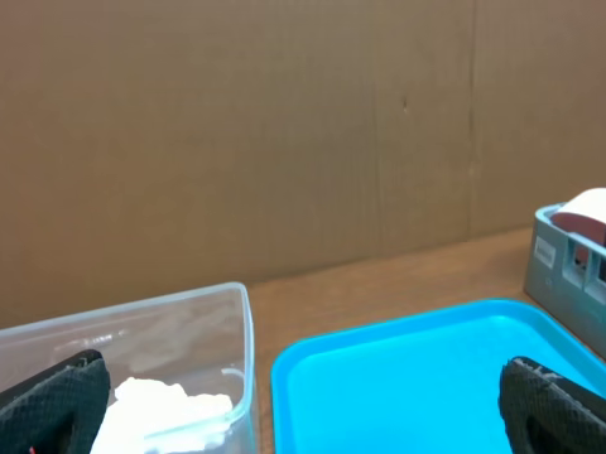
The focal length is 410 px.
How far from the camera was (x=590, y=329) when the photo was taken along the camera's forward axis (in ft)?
1.344

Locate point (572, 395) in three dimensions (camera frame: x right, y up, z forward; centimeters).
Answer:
(4.8, -3.0, 7.2)

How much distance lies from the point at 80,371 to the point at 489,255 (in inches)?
24.19

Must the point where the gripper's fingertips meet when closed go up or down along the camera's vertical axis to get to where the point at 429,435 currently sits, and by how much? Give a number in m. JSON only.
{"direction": "down", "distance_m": 0.144}

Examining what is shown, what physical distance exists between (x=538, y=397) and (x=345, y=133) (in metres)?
0.510

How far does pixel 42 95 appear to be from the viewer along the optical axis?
513 mm

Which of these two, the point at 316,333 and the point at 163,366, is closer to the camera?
the point at 163,366

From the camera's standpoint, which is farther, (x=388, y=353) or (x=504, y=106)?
(x=504, y=106)

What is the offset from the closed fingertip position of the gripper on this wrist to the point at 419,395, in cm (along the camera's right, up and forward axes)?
(11.1, -12.6, 29.2)

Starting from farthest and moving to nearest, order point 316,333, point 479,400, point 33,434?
point 316,333
point 479,400
point 33,434

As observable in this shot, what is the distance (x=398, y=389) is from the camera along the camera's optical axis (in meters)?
0.400

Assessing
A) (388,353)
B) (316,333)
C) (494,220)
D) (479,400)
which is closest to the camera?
(479,400)

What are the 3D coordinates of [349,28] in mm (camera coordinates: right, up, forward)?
(58, 250, 513)

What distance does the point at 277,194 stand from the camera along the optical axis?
0.590m

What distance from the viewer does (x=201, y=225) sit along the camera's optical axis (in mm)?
599

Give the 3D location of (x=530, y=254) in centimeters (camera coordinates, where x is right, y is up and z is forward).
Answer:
(27.4, -3.3, 48.8)

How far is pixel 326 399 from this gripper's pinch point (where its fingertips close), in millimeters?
337

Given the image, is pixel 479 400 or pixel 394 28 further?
pixel 394 28

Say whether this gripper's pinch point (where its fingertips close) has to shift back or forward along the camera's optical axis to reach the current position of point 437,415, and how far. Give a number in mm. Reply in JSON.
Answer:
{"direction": "forward", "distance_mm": 268}

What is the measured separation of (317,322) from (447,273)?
20.3cm

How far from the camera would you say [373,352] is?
452 millimetres

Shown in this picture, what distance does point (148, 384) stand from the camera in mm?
439

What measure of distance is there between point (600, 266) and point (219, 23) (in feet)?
1.623

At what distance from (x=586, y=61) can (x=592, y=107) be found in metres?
0.069

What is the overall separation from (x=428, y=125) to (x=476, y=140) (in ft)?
0.260

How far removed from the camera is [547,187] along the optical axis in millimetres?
634

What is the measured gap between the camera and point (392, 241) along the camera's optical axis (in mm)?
639
